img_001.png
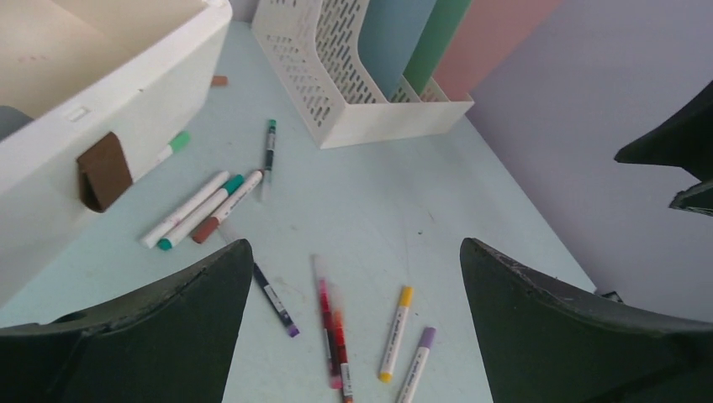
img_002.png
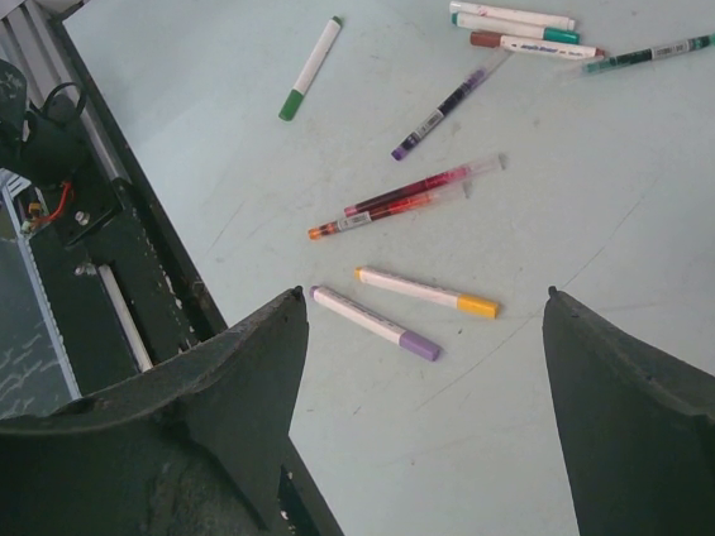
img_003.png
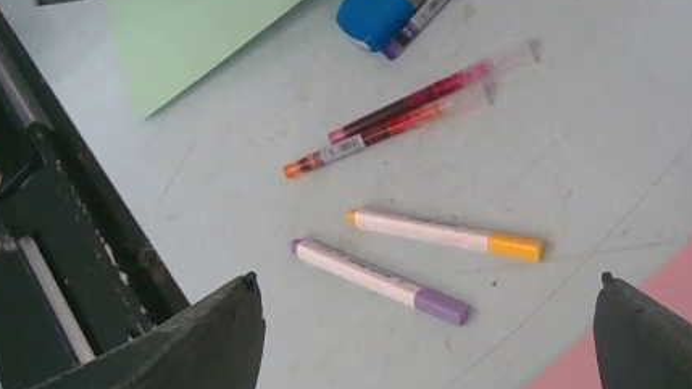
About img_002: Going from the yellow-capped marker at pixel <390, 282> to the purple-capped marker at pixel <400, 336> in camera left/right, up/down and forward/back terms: 0.9 cm right, 4.0 cm down and 2.1 cm back.
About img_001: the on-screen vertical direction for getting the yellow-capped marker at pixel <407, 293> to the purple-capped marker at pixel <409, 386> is down
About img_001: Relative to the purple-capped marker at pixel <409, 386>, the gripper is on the left.
